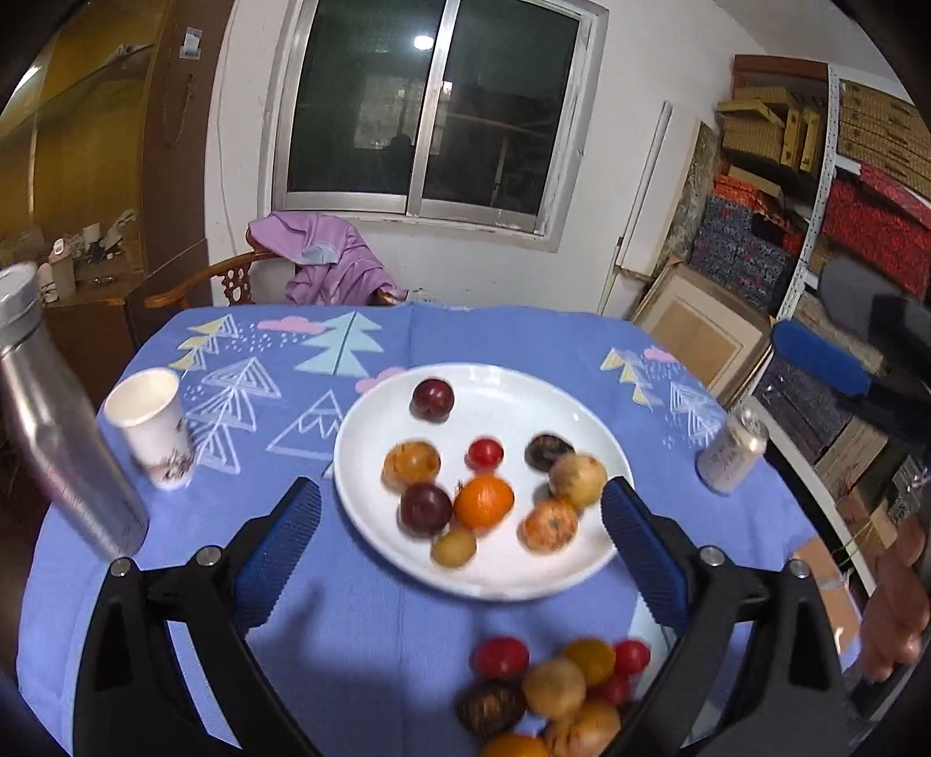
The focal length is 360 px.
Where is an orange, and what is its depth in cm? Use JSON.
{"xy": [483, 503], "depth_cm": 23.6}
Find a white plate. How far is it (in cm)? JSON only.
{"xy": [509, 406], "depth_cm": 38.2}
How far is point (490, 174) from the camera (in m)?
1.258
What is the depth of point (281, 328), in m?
0.439
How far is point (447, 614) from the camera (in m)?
0.207
